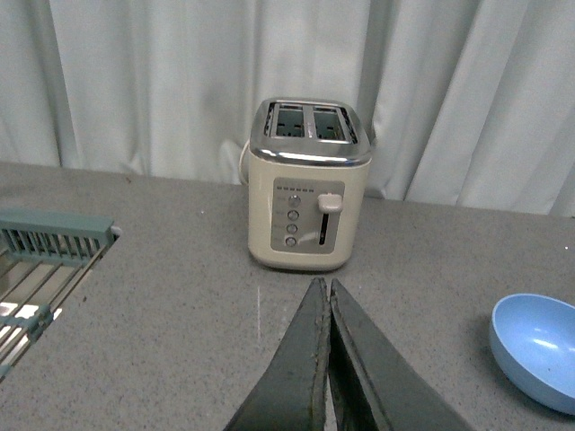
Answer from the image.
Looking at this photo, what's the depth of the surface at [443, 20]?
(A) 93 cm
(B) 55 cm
B
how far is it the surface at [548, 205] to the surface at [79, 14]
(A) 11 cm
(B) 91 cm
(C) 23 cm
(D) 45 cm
B
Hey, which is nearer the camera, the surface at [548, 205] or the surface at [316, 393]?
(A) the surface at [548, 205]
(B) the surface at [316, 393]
B
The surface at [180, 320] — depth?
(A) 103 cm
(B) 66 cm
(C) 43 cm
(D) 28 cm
C
